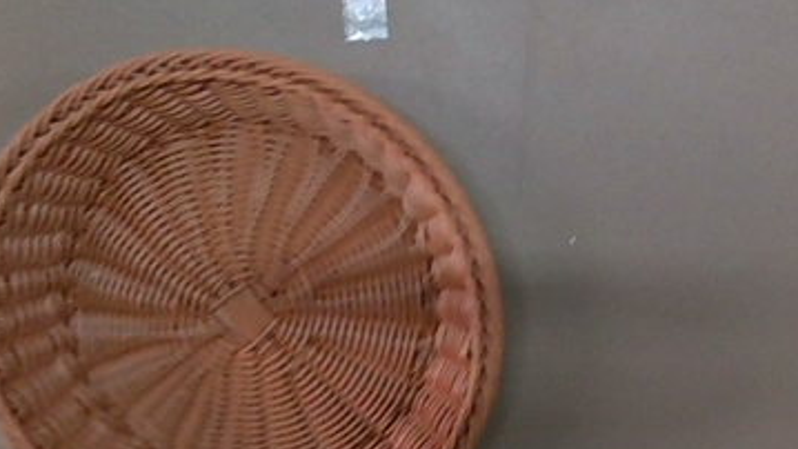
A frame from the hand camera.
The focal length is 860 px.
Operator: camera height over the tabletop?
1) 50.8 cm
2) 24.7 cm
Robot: 1
